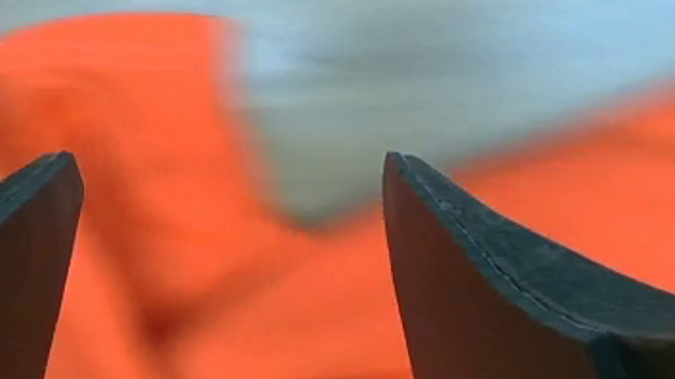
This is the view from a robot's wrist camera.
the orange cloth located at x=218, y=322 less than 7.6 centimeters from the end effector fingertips Nope
